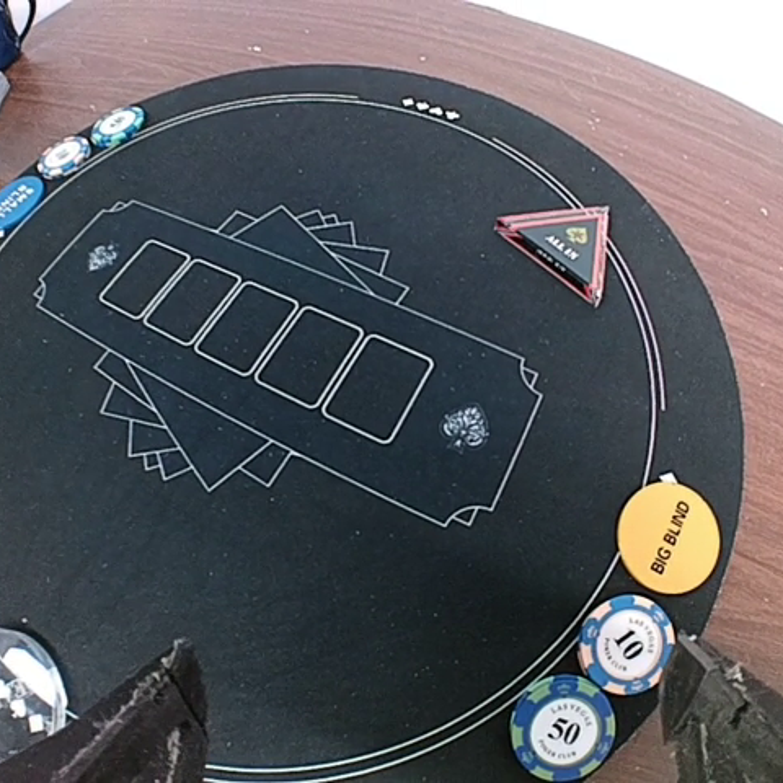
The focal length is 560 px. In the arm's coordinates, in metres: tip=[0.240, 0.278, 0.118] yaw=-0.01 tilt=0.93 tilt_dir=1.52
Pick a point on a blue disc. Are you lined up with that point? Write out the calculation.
Blue disc: at (15, 203)
Spot straight below the gripper: (423, 678)
Offset right in the image ≈ -0.273 m
Offset up in the image ≈ 0.250 m
Image right, in the arm's axes = (cos(yaw), sin(yaw)) = (cos(-0.01), sin(-0.01)) = (1.000, -0.010)
Image up, in the arm's axes = (-sin(yaw), cos(yaw)) = (0.010, 1.000)
Move = offset right × image right + offset up × image up = -0.273 × (1.000, -0.010) + 0.250 × (0.010, 1.000) = (-0.271, 0.253) m
Goal = tip + move = (0.240, 0.278) + (-0.271, 0.253) = (-0.031, 0.531) m
Distance to move = √((-0.271)² + 0.253²) = 0.371 m
Lined up (within 0.02 m)? 0.371 ≥ 0.02, so no
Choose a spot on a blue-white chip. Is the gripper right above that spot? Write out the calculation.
Blue-white chip: at (627, 643)
Spot straight below the gripper: (423, 678)
Offset right in the image ≈ 0.078 m
Offset up in the image ≈ 0.009 m
Image right, in the arm's axes = (cos(yaw), sin(yaw)) = (cos(-0.01), sin(-0.01)) = (1.000, -0.010)
Image up, in the arm's axes = (-sin(yaw), cos(yaw)) = (0.010, 1.000)
Move = offset right × image right + offset up × image up = 0.078 × (1.000, -0.010) + 0.009 × (0.010, 1.000) = (0.078, 0.008) m
Goal = tip + move = (0.240, 0.278) + (0.078, 0.008) = (0.318, 0.286) m
Distance to move = √(0.078² + 0.008²) = 0.078 m
Lined up (within 0.02 m)? 0.078 ≥ 0.02, so no
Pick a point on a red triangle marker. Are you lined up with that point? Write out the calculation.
Red triangle marker: at (565, 240)
Spot straight below the gripper: (423, 678)
Offset right in the image ≈ 0.075 m
Offset up in the image ≈ 0.208 m
Image right, in the arm's axes = (cos(yaw), sin(yaw)) = (cos(-0.01), sin(-0.01)) = (1.000, -0.010)
Image up, in the arm's axes = (-sin(yaw), cos(yaw)) = (0.010, 1.000)
Move = offset right × image right + offset up × image up = 0.075 × (1.000, -0.010) + 0.208 × (0.010, 1.000) = (0.077, 0.207) m
Goal = tip + move = (0.240, 0.278) + (0.077, 0.207) = (0.317, 0.485) m
Distance to move = √(0.077² + 0.207²) = 0.221 m
Lined up (within 0.02 m)? 0.221 ≥ 0.02, so no
